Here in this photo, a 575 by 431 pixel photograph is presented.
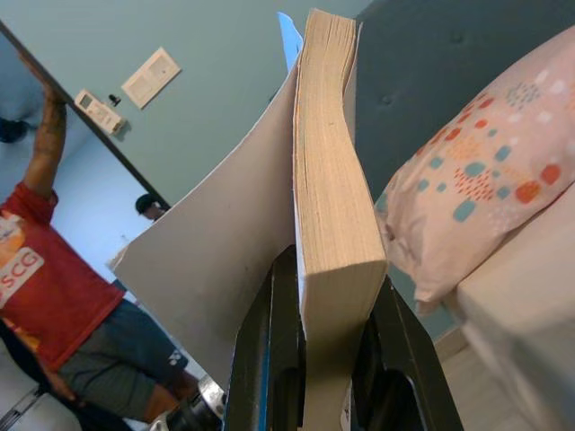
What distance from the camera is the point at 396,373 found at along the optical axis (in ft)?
0.202

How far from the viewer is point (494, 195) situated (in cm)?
55.1

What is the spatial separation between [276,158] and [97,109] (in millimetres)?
1309

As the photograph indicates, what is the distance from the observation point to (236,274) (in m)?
0.087

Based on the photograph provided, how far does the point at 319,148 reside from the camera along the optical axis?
80 mm

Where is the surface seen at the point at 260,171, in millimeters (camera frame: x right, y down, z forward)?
(-7, -10, 91)

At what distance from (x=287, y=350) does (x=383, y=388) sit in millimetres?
18

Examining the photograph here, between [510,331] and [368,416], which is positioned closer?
[368,416]

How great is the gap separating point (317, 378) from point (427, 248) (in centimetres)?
54.3

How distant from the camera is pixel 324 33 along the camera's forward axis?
11.4 cm

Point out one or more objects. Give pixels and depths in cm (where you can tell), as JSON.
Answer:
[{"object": "page block", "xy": [330, 179], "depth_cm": 7.4}, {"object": "red shirt", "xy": [45, 286]}]

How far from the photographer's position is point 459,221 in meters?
0.560

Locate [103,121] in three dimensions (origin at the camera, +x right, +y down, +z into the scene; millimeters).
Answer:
(-609, -294, 1197)

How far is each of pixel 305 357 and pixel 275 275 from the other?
1.7cm

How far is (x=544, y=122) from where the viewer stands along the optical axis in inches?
21.59

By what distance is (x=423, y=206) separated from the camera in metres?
0.609

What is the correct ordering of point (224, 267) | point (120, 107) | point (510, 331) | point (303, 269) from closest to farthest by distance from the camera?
point (303, 269), point (224, 267), point (510, 331), point (120, 107)

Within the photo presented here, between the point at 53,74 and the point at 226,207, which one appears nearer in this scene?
the point at 226,207
